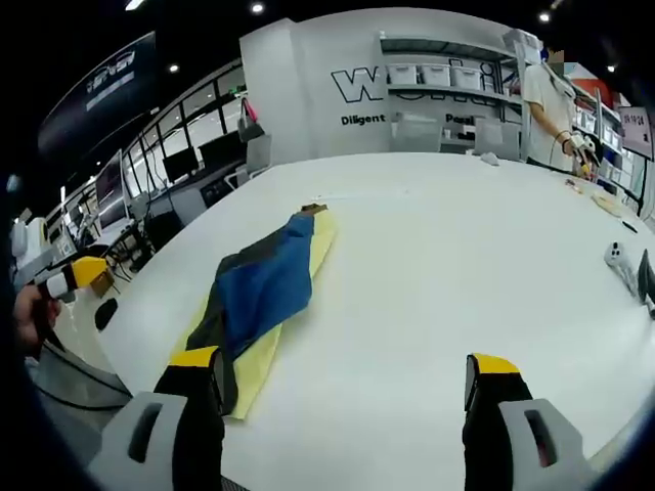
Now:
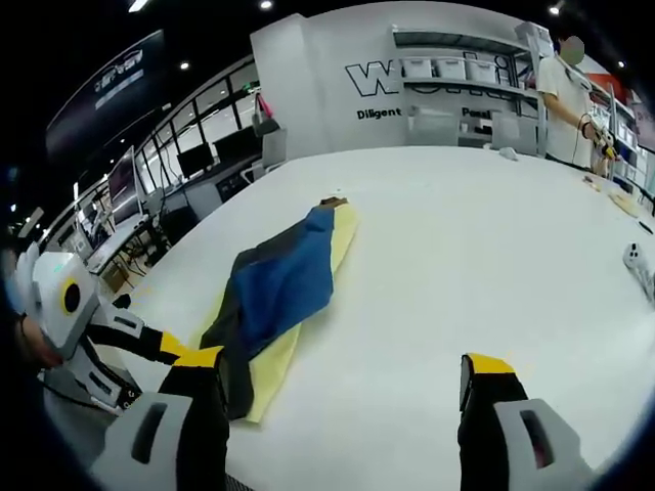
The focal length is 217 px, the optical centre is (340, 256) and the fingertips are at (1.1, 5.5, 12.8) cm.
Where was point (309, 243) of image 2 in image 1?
[290, 249]
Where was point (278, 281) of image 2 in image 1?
[260, 285]
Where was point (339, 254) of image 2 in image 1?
[317, 259]
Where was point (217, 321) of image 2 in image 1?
[202, 324]
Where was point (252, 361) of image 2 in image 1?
[236, 361]
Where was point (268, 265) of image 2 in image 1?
[251, 269]
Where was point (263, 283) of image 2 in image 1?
[246, 287]
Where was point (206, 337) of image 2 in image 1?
[191, 338]
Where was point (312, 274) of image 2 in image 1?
[292, 278]
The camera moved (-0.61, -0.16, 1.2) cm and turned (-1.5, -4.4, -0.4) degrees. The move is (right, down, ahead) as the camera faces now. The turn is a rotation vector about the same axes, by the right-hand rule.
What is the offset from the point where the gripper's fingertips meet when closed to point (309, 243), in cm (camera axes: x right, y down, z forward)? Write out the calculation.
Same point in image 1: (290, 249)
Lens distortion: small
Without the rotation = (290, 249) rotated by (1.5, 4.4, 0.4) degrees = (307, 243)
Disparity in x = 307 - 309 = -2 px, too small to triangulate
Depth by eye ≈ 29.8 cm
Right of the camera = (x - centre x) × depth / focal length = (309 - 340) × 29.8 / 217 = -4.3 cm
Down from the camera = (y - centre y) × depth / focal length = (243 - 256) × 29.8 / 217 = -1.8 cm
From the fingertips = (right, down, depth) - fingertips = (-4.3, -1.8, 29.8) - (1.1, 5.5, 12.8) = (-5.4, -7.3, 17.0) cm
Would closing now pinch that exact spot? no
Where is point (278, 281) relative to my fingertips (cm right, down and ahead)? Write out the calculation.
Same point in image 1: (260, 285)
Lens distortion: small
Without the rotation = (260, 285) rotated by (1.5, 4.4, 0.4) degrees = (278, 278)
Disparity in y = 278 - 281 = -3 px, too small to triangulate
Depth by eye ≈ 24.2 cm
Right of the camera ≈ -7.1 cm
Down from the camera ≈ 2.9 cm
From the fingertips = (right, down, depth) - fingertips = (-7.1, 2.9, 24.2) - (1.1, 5.5, 12.8) = (-8.2, -2.6, 11.4) cm
Would closing now pinch that exact spot? no
